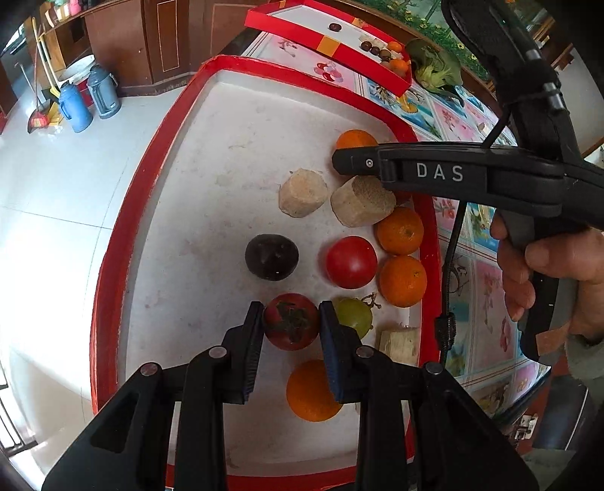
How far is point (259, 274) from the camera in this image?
12.0 cm

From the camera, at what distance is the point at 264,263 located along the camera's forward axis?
11.5 centimetres

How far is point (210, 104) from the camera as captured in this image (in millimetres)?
157

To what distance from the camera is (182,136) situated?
0.139m

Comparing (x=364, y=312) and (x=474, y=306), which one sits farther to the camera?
(x=474, y=306)

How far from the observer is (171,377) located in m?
0.066

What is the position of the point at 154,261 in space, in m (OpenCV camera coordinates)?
(-0.078, 0.008, 0.117)

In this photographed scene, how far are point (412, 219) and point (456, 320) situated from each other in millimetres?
119

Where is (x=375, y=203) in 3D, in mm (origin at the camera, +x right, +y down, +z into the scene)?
(54, -28, 139)

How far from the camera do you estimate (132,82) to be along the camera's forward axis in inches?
34.99

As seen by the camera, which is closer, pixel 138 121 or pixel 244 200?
pixel 244 200

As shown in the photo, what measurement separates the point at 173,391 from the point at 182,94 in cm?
16.6

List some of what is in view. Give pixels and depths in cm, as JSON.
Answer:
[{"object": "red-rimmed white tray", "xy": [113, 241], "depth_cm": 8.8}, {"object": "green fruit", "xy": [355, 315], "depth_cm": 12.2}, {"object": "dark red tomato", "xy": [289, 321], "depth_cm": 10.4}, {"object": "dark purple fruit", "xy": [272, 257], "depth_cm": 11.6}]

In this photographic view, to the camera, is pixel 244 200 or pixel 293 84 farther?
pixel 293 84

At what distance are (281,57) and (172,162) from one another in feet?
0.661

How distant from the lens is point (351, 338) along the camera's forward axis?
0.087 meters

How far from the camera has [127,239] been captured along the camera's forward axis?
0.099m

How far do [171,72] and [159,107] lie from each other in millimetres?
246
